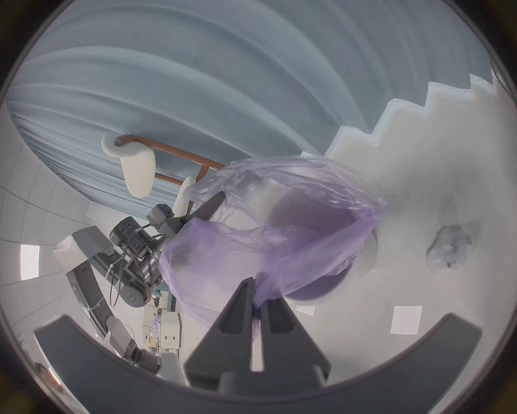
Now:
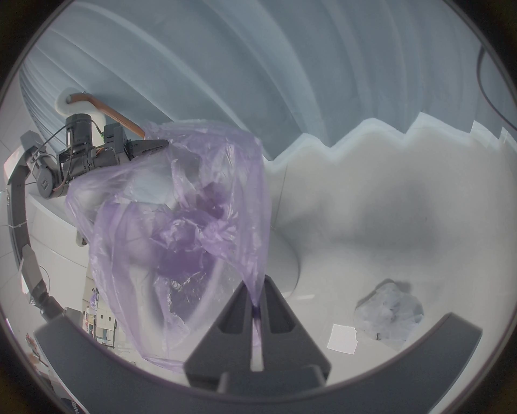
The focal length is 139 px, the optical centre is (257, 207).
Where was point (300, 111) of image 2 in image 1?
[337, 109]
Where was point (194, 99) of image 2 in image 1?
[240, 120]
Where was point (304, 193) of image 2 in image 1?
[360, 177]
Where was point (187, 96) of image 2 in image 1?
[234, 118]
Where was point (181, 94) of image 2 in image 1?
[228, 118]
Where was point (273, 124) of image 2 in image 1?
[317, 126]
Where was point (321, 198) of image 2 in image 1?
[376, 178]
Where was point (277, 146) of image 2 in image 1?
[324, 143]
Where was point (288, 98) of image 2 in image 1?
[324, 101]
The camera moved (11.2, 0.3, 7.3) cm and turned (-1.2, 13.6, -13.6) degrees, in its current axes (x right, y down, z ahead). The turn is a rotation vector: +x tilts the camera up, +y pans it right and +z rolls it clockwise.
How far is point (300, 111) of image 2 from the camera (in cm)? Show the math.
In image 1: (337, 109)
Lens distortion: too large to triangulate
Depth by eye ≈ 32.9 cm
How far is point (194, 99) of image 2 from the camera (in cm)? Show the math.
In image 1: (240, 120)
Lens distortion: too large to triangulate
Depth by eye ≈ 34.1 cm
